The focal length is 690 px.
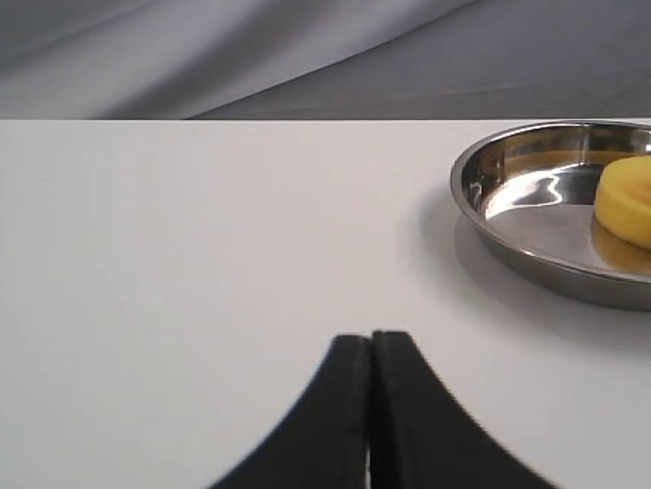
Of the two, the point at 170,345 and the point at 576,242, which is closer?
the point at 170,345

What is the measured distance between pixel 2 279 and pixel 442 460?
44.6cm

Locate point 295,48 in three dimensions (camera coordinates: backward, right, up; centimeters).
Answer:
(-101.5, -4.3, 28.6)

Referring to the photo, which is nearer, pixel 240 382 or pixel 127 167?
pixel 240 382

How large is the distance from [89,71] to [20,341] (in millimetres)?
695

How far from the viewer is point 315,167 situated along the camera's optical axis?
582mm

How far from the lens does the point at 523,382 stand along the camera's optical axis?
1.188 feet

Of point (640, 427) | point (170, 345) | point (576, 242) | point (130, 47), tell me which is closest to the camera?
point (640, 427)

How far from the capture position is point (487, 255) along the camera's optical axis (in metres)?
0.459

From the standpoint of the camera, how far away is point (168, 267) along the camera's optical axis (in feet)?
1.533

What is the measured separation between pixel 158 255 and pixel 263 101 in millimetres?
632

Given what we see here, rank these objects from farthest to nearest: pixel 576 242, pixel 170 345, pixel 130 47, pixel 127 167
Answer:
pixel 130 47, pixel 127 167, pixel 576 242, pixel 170 345

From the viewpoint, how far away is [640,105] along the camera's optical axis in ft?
3.458

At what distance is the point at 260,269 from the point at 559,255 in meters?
0.197

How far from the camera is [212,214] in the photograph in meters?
0.526

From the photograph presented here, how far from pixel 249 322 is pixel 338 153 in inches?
9.23

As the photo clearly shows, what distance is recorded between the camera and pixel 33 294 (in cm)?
45.0

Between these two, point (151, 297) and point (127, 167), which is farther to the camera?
point (127, 167)

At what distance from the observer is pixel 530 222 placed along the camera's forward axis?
49.0 cm

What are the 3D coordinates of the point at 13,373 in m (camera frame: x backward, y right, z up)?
(-0.391, -0.168, -0.069)

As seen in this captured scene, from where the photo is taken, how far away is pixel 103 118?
1.041m

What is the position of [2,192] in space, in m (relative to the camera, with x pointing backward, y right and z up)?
(-0.567, -0.254, 0.041)

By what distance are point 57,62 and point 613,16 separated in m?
0.794
